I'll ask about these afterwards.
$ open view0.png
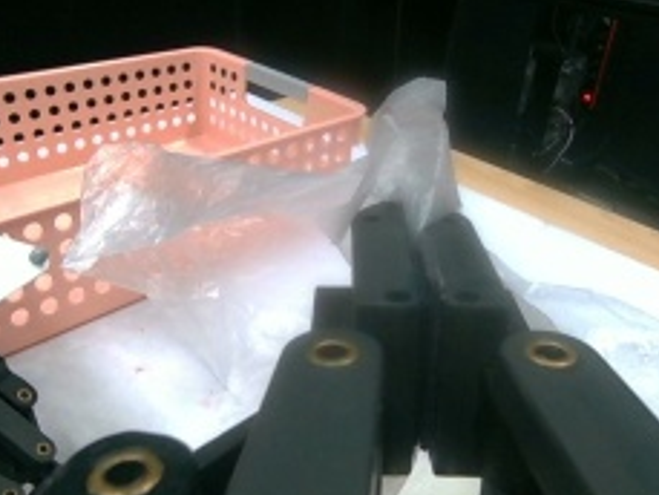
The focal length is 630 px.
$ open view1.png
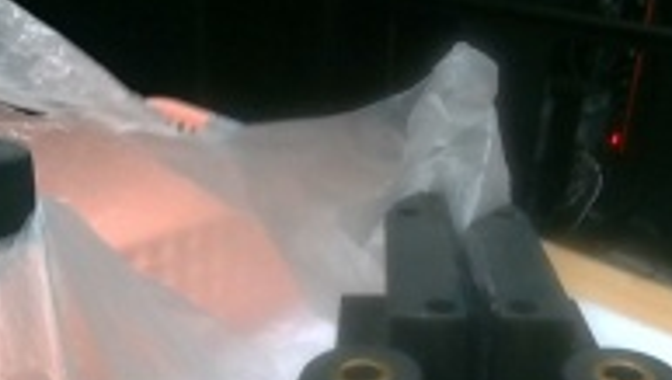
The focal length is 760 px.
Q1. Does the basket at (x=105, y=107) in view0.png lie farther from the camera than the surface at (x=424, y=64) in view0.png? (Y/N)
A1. N

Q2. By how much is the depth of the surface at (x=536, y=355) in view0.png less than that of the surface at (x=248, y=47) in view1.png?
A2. 146.8 cm

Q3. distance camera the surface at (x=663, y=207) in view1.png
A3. 184.2 cm

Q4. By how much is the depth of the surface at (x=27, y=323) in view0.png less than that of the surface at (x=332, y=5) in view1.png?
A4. 120.5 cm

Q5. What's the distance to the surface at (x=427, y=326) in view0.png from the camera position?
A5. 8.1 cm

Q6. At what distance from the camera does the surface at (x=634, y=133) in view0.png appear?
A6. 175.5 cm

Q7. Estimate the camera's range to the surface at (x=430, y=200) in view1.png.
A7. 11.5 cm

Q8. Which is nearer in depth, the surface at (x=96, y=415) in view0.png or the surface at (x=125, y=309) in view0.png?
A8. the surface at (x=96, y=415) in view0.png

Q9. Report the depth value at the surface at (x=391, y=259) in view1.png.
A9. 9.0 cm

